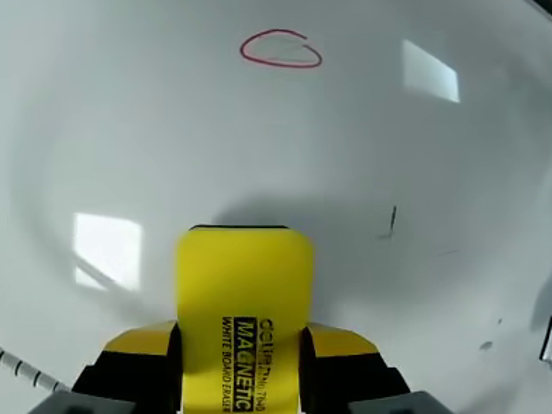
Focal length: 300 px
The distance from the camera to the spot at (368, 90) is 15 centimetres.
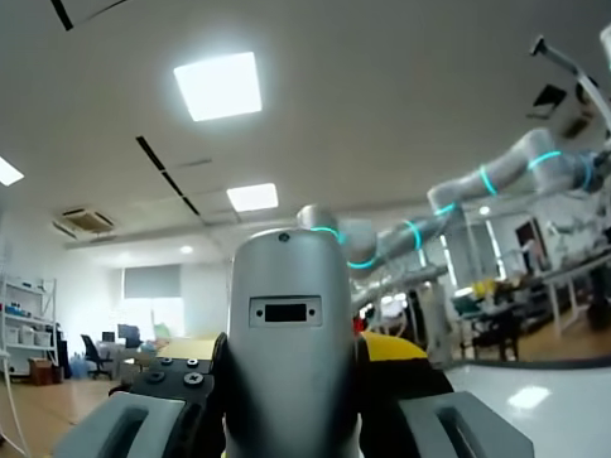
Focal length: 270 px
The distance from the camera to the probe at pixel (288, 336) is 8 centimetres.
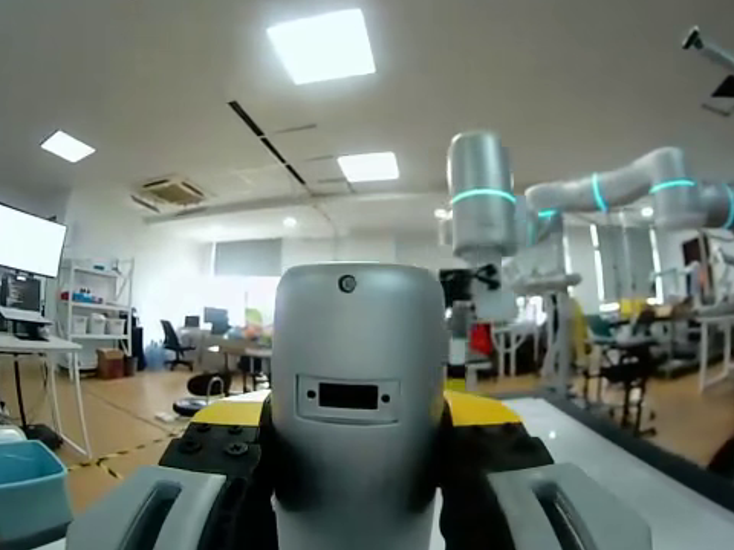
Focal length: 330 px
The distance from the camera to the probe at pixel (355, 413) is 7 centimetres.
